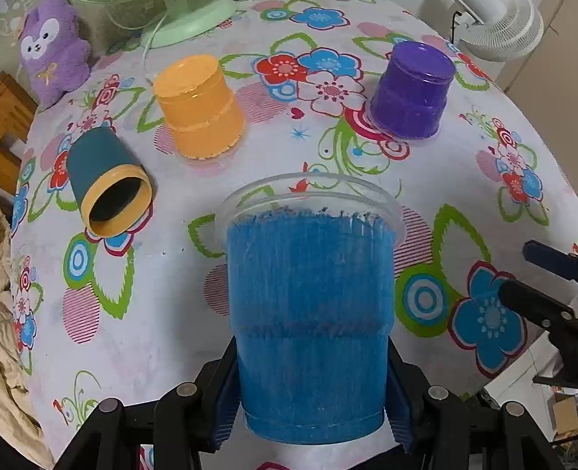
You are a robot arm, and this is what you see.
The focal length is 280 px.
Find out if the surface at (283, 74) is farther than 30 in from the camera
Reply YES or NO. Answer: NO
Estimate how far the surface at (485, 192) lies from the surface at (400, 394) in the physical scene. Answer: About 8.8 in
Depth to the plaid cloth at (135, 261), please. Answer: No plaid cloth in this image
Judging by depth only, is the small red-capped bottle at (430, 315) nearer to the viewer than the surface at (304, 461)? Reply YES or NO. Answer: Small red-capped bottle not visible
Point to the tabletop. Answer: (180, 302)
